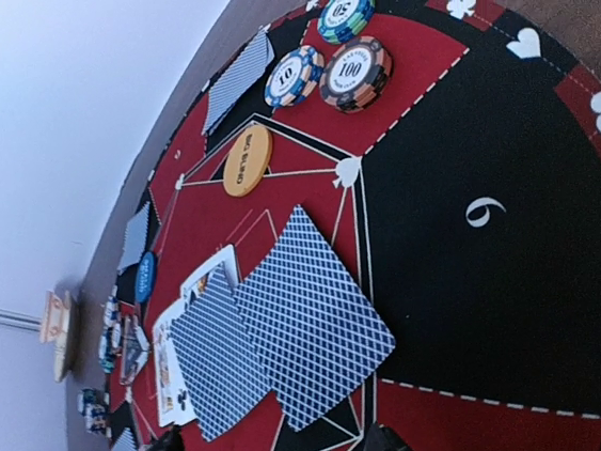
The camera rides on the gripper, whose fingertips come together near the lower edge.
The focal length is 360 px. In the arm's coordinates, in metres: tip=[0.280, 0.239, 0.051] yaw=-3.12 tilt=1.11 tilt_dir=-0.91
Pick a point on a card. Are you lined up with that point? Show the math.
Card: at (175, 408)
Spot straight below the gripper: (367, 432)
Error right in the picture: about -0.153 m
Error up in the picture: about 0.004 m
Picture right, in the arm's axes = (cos(yaw), sin(yaw)) = (cos(-3.12), sin(-3.12)) = (-1.000, -0.022)
Picture up, in the arm's axes = (-sin(yaw), cos(yaw)) = (0.022, -1.000)
Move = error right * picture right + error up * picture up = -0.153 * (-1.000, -0.022) + 0.004 * (0.022, -1.000) = (0.153, -0.001) m
Target = tip + move = (0.280, 0.239) + (0.153, -0.001) = (0.433, 0.238) m
Distance to move = sqrt(0.153^2 + (-0.001)^2) = 0.153 m
Lined up (within 0.02 m)? 0.153 >= 0.02, so no
